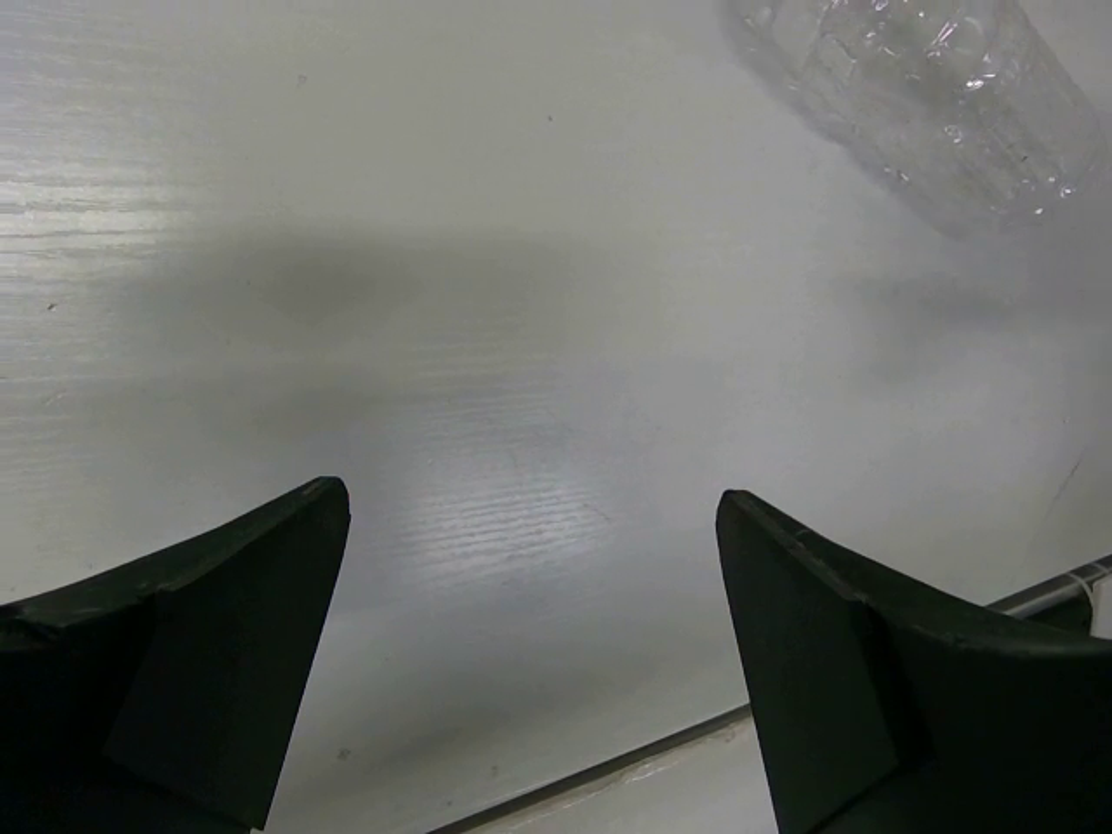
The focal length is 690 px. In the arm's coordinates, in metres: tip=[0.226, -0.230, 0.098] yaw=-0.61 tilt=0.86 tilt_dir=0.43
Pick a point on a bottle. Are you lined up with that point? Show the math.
Bottle: at (947, 96)
Spot straight below the gripper: (405, 434)
Offset right in the picture ≈ 0.264 m
Offset up in the picture ≈ 0.141 m
Picture right, in the arm's axes = (cos(yaw), sin(yaw)) = (cos(-0.61), sin(-0.61)) = (0.820, -0.573)
Picture up, in the arm's axes = (-sin(yaw), cos(yaw)) = (0.573, 0.820)
Move = offset right × picture right + offset up × picture up = 0.264 × (0.820, -0.573) + 0.141 × (0.573, 0.820) = (0.297, -0.036) m
New position = tip + move = (0.226, -0.230) + (0.297, -0.036) = (0.523, -0.266) m
Distance to move = √(0.297² + (-0.036)²) = 0.299 m
Lined up (within 0.02 m)? 0.299 ≥ 0.02, so no
